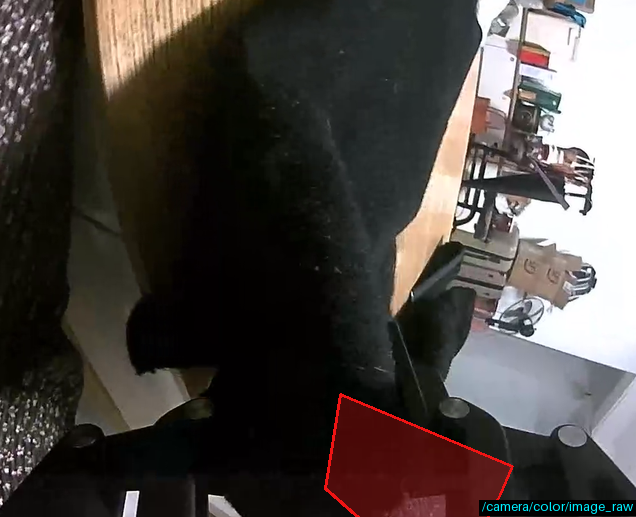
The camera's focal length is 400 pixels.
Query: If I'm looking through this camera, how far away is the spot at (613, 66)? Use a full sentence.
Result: From the viewpoint of this photo, the spot at (613, 66) is 1.88 m away.
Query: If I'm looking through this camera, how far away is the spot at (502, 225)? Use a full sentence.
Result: In camera coordinates, the spot at (502, 225) has a depth of 2.74 m.
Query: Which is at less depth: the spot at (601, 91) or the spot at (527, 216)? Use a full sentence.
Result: Weighing the spot at (601, 91) against the spot at (527, 216) for camera distance, the nearer is the spot at (601, 91).
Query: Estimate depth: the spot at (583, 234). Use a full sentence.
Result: The spot at (583, 234) sits 2.60 m from the camera.
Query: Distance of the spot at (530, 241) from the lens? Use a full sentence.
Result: The scene depth at the spot at (530, 241) is 2.89 m.
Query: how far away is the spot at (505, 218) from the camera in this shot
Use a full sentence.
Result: In this image, the depth of the spot at (505, 218) is roughly 2.71 m.
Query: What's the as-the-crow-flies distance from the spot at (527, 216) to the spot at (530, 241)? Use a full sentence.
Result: Taking depth into account, the spot at (527, 216) and the spot at (530, 241) are 0.23 m apart.
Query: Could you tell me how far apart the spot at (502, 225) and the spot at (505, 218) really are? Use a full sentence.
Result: The real-world distance between the spot at (502, 225) and the spot at (505, 218) is approximately 0.06 m.
